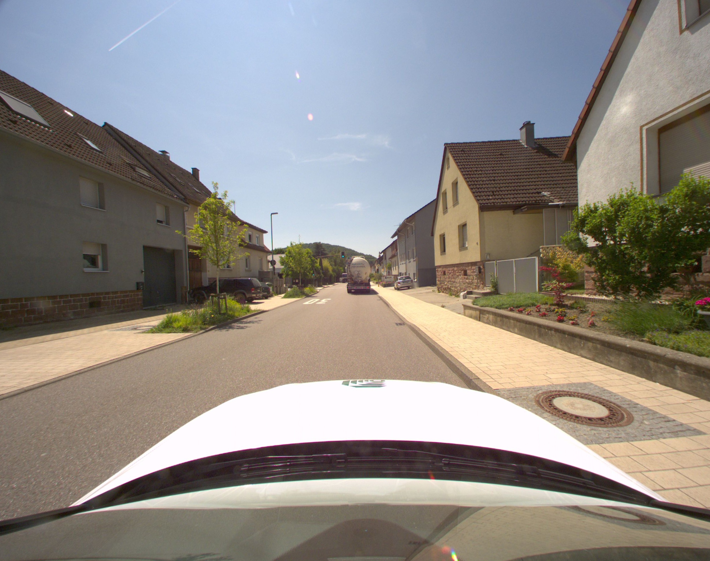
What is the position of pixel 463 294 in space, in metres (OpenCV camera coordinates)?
(5.02, 0.77, 12.93)

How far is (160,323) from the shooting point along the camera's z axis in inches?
397

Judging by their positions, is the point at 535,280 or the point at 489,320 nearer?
the point at 489,320

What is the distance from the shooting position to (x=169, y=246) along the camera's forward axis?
54.4ft

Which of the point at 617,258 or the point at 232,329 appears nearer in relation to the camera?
the point at 617,258

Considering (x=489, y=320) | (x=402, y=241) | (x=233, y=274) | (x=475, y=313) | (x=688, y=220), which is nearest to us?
(x=688, y=220)

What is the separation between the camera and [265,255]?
111ft

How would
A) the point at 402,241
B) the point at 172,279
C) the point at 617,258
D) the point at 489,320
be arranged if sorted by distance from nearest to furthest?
1. the point at 617,258
2. the point at 489,320
3. the point at 172,279
4. the point at 402,241

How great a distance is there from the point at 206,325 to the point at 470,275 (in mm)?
12637

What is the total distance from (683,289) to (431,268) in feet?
79.1

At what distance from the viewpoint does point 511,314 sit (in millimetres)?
6165

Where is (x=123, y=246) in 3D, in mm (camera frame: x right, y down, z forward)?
(-11958, -1618, 13444)

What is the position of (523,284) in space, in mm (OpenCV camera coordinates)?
(6169, 220, 9993)

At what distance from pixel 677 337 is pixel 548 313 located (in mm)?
2628

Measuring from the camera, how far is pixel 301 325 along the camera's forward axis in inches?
367

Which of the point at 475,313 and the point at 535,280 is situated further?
the point at 535,280

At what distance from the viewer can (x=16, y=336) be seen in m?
7.87

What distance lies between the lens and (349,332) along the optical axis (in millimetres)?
7737

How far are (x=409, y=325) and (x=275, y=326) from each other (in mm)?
4527

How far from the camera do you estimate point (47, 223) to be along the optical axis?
402 inches

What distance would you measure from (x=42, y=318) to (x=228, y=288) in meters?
8.45

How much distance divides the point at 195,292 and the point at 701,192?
21.8 m

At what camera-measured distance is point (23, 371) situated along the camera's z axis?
15.5ft
